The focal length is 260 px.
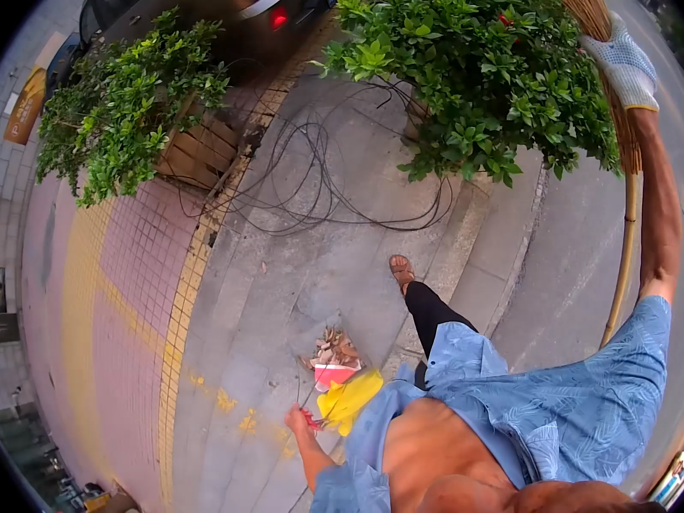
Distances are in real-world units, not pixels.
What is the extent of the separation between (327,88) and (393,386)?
70.76 inches

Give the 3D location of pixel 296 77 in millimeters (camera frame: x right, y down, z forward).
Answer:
(-358, -1339, 1617)

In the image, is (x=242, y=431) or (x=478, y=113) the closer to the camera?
(x=478, y=113)

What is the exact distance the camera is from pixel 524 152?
1.356 meters

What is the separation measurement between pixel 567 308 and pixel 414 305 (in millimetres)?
1349

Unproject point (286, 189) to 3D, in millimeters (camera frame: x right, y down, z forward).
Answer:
(-334, -402, 1524)

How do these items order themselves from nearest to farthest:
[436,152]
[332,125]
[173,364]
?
[436,152]
[332,125]
[173,364]

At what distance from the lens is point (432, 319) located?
758mm

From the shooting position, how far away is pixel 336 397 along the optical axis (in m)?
0.964

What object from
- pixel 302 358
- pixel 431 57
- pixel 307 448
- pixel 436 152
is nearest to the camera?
pixel 431 57

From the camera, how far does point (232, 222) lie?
5.233 ft

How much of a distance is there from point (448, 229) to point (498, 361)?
972 millimetres

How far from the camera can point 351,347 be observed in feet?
3.863

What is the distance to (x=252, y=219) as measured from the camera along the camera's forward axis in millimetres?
1569

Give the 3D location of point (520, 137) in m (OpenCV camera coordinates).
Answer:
(0.503, -0.342, 0.565)

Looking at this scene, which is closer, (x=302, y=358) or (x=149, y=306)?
(x=302, y=358)

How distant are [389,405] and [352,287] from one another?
3.546 ft

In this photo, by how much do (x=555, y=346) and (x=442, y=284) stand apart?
1006 mm

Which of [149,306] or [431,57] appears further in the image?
[149,306]

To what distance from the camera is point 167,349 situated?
1.702 metres

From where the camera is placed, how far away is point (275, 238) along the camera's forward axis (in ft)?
5.031

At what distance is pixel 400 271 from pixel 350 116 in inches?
39.02

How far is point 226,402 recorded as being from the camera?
1570mm
